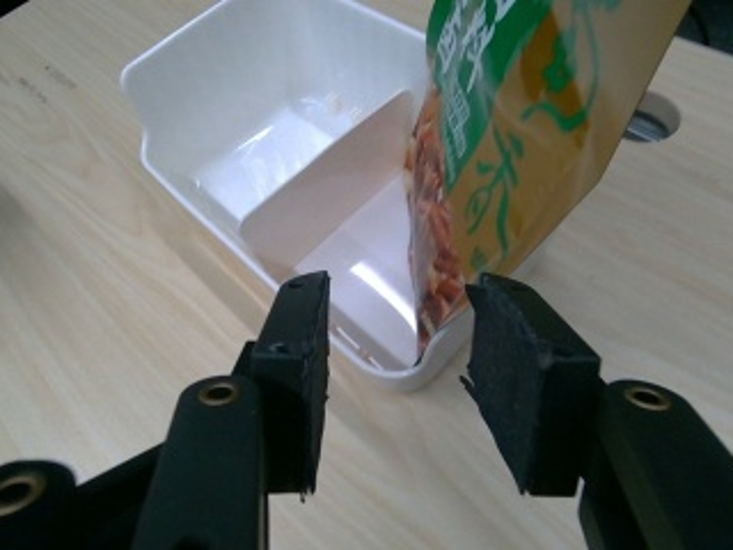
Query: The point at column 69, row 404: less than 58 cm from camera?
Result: yes
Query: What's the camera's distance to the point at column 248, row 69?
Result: The camera is 33.2 cm from the point at column 248, row 69.
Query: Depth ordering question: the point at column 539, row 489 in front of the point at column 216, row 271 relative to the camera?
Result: yes
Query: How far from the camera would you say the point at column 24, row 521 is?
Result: Roughly 5.0 cm.
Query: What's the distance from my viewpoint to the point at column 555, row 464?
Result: 7.5 cm.
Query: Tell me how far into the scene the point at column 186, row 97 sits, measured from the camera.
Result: About 30.8 cm.
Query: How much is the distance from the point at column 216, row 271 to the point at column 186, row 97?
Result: Straight line: 11.1 cm.
